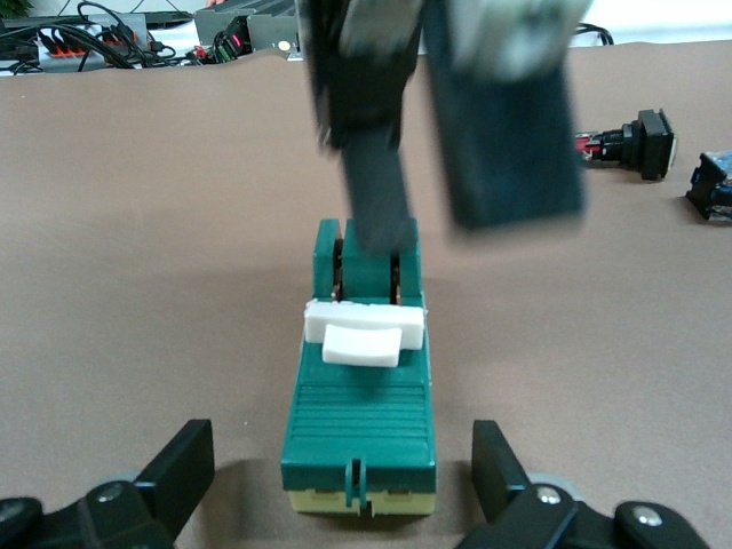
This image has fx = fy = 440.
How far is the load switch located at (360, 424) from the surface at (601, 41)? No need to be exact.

79 cm

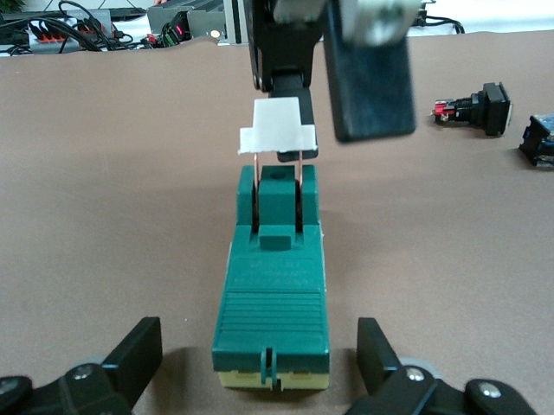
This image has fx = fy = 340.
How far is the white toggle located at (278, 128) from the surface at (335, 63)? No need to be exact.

7 cm

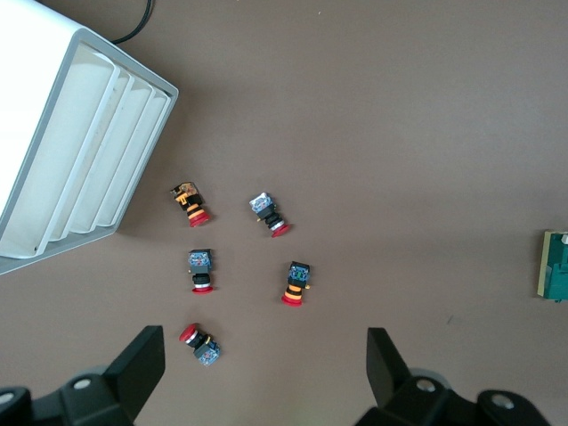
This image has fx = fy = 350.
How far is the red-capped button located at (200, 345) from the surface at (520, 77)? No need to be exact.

74 cm

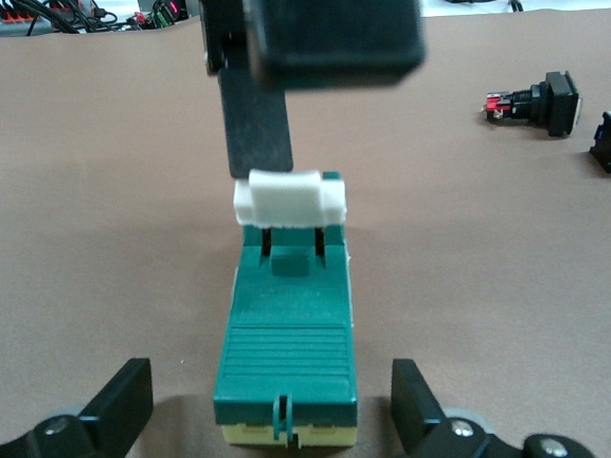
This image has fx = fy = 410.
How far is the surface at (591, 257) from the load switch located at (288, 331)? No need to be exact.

17 cm

